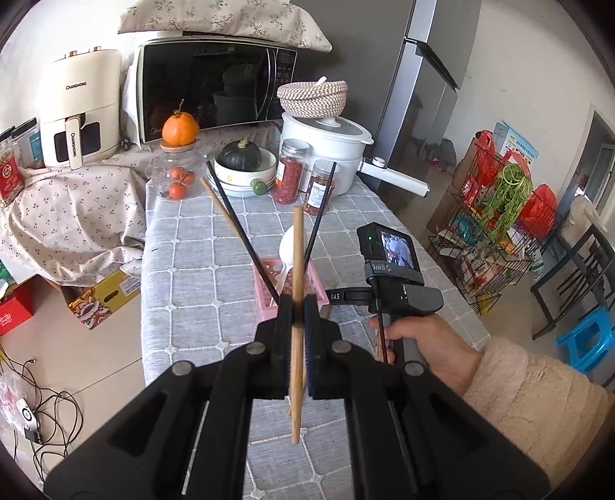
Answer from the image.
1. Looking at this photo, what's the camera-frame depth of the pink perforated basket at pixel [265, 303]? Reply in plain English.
The distance from the camera to the pink perforated basket at pixel [265, 303] is 24.7 cm.
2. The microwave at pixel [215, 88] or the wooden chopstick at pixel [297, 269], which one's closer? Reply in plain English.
Out of the wooden chopstick at pixel [297, 269] and the microwave at pixel [215, 88], closest to the camera is the wooden chopstick.
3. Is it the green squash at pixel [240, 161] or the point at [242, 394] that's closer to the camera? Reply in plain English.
In this photo, of the green squash at pixel [240, 161] and the point at [242, 394], the one closer to the camera is the point at [242, 394].
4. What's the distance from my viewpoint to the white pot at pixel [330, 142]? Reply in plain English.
Along the camera's viewing axis, the white pot at pixel [330, 142] is 49.0 cm out.
